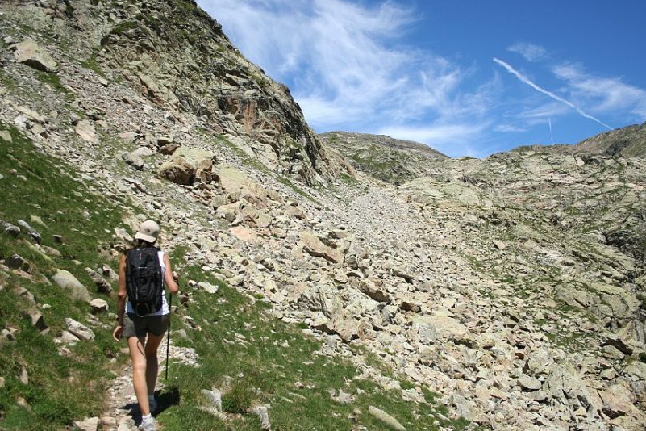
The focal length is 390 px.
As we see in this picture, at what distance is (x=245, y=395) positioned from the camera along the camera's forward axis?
11095mm

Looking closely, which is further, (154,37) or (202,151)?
(154,37)

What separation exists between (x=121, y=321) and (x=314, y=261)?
20130 mm

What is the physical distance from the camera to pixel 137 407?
919 centimetres

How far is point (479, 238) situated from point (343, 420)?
40.2 meters

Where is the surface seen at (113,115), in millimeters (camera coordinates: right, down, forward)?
(-18631, -8877, 34955)

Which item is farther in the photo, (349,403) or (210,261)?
(210,261)

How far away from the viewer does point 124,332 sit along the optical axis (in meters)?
8.26

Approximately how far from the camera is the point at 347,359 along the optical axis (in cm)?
2024

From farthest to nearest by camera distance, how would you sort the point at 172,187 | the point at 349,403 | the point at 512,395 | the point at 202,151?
the point at 202,151 > the point at 172,187 > the point at 512,395 > the point at 349,403

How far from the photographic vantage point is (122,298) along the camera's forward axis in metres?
8.14

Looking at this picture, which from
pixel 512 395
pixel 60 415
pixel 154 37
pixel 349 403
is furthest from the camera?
pixel 154 37

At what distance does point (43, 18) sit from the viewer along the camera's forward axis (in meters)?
41.5

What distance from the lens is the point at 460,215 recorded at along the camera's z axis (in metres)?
56.2

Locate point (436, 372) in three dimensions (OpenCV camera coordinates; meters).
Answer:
(6.60, 9.07, 22.46)

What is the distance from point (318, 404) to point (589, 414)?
1881 centimetres

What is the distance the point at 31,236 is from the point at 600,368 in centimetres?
3548

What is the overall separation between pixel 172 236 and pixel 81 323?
38.9 feet

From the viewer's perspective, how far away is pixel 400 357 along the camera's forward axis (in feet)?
73.8

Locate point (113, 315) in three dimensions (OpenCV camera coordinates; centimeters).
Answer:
(-700, 333, 1326)

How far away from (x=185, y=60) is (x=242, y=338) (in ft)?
149

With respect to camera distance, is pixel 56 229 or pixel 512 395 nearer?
pixel 56 229

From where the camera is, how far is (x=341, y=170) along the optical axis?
7397 centimetres
